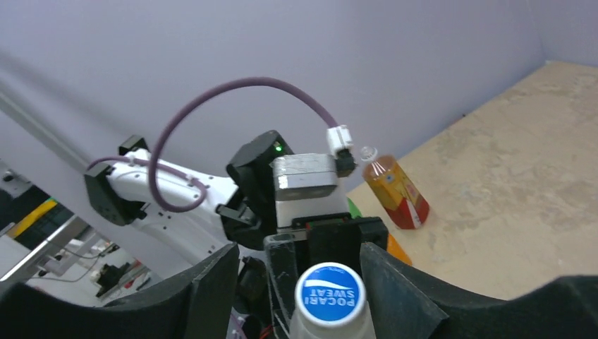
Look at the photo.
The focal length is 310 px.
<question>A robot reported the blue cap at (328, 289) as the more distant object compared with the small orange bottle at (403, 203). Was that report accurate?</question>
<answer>no</answer>
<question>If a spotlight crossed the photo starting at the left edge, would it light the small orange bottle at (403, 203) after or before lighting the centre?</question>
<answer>after</answer>
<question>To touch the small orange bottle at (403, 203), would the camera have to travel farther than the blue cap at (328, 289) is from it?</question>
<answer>yes</answer>
